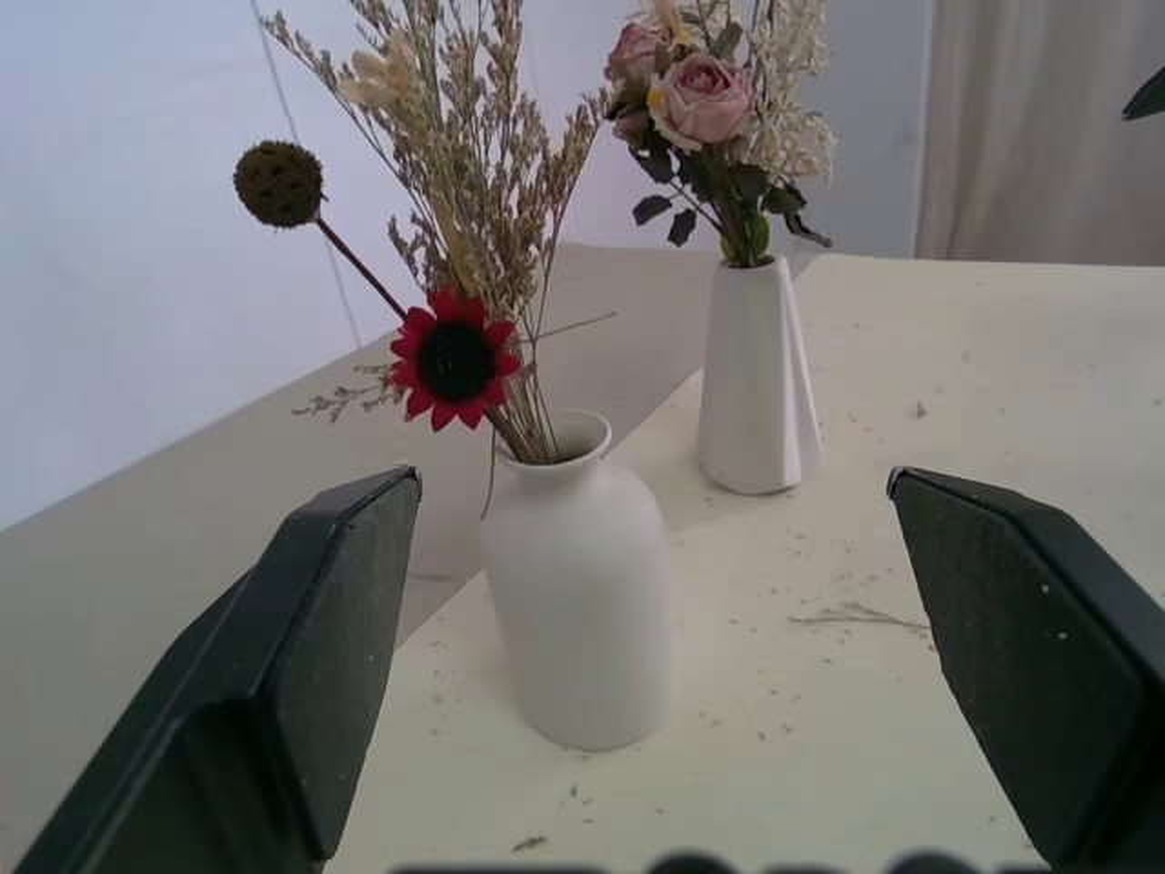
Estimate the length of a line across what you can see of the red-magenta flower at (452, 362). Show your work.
Physical size ≈ 3.8 cm
Endpoints: (430, 407), (482, 305)
Size in pixels = √((482 − 430)² + (407 − 305)²) = 114 px
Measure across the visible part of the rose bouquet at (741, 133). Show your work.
Physical size ≈ 10.3 cm
Endpoints: (616, 133), (830, 133)
Size in pixels = 830 − 616 = 214 px
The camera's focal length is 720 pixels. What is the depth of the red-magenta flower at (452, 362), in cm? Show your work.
Distance from the camera = focal length × physical size / size in pixels = 720 × 3.8 / 114 = 24.0 cm
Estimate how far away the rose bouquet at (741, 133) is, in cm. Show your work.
Distance from the camera = focal length × physical size / size in pixels = 720 × 10.3 / 214 = 34.7 cm
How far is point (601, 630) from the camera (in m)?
0.282
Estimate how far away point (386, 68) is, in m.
0.206
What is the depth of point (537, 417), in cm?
27.1
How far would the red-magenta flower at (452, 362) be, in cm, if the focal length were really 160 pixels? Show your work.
Distance from the camera = focal length × physical size / size in pixels = 160 × 3.8 / 114 = 5.3 cm
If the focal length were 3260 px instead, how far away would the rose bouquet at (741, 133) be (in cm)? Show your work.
Distance from the camera = focal length × physical size / size in pixels = 3260 × 10.3 / 214 = 156.9 cm
